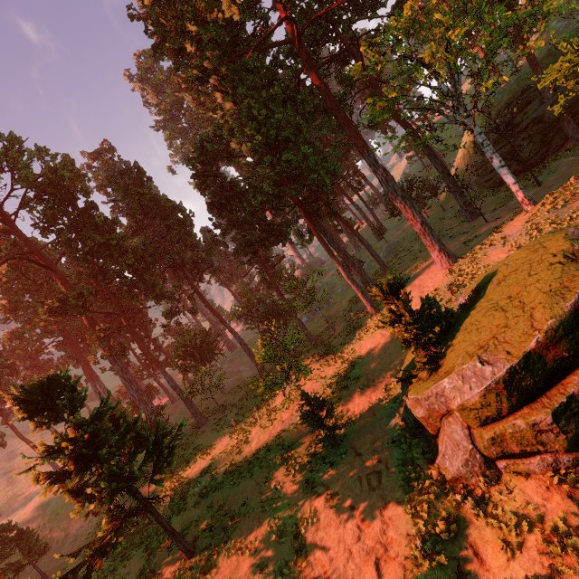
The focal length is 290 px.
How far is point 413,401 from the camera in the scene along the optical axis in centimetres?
1055

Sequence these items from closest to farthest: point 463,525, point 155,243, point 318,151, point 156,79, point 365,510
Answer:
point 463,525 → point 365,510 → point 318,151 → point 155,243 → point 156,79

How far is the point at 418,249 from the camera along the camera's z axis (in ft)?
97.9

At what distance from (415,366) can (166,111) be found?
7368cm

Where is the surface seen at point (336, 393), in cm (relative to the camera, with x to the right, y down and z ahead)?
(307, 689, 1908)

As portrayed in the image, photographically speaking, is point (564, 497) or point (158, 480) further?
point (158, 480)

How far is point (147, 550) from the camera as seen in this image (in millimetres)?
18250

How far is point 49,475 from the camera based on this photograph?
1302 cm

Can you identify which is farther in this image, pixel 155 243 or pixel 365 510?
pixel 155 243

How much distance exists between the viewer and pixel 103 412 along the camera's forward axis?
13508mm

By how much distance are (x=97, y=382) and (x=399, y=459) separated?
46.7 m

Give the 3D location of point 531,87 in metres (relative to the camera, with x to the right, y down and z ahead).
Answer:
(23.21, -19.39, 27.77)

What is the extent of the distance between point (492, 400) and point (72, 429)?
49.9ft

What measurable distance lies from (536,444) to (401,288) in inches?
225

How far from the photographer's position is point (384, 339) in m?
20.3

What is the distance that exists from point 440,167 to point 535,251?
22058mm

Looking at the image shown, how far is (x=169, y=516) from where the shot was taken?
62.4 ft

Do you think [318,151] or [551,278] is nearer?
[551,278]

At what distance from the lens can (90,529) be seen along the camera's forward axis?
2792 centimetres

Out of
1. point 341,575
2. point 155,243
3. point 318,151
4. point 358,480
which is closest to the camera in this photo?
point 341,575

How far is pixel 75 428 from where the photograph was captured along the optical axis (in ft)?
42.4

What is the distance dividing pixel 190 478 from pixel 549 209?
101ft

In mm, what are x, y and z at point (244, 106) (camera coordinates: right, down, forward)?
(-3415, -13971, 22078)
